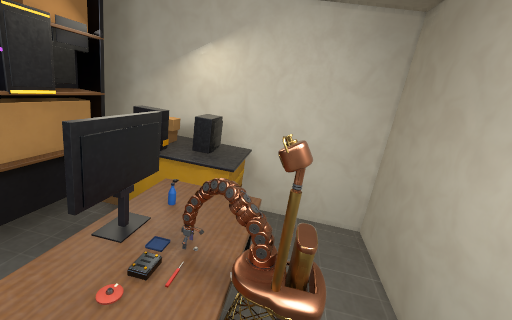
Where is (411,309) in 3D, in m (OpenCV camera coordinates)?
(1.371, 1.318, 2.186)

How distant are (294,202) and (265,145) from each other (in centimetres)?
276.8

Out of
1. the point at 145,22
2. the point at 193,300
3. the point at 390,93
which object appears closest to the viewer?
the point at 193,300

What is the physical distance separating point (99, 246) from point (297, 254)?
1240mm

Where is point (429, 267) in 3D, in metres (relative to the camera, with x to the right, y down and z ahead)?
(1.437, 0.891, 2.054)

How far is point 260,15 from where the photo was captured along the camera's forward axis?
336.8cm

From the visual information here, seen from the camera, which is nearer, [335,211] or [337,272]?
[337,272]

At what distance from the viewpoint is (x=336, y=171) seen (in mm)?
3719

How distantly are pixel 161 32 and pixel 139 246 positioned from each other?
3.24 metres

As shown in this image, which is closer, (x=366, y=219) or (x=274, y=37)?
(x=274, y=37)

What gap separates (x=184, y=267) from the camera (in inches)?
59.13

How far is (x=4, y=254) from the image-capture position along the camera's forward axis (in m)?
2.40

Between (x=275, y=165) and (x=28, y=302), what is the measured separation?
3087 millimetres

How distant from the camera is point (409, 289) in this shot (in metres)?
2.27

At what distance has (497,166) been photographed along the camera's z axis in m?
1.58

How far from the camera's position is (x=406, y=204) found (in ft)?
8.61

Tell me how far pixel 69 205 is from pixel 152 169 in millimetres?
704

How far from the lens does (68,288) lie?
1245mm

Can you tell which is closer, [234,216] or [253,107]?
[234,216]

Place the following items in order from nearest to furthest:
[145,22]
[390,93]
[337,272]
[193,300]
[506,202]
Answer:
[193,300], [506,202], [337,272], [390,93], [145,22]

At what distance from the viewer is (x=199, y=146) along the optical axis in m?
3.19

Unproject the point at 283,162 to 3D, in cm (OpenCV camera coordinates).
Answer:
(11.2, 1.0, 101.0)

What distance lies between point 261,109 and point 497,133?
2.61 meters
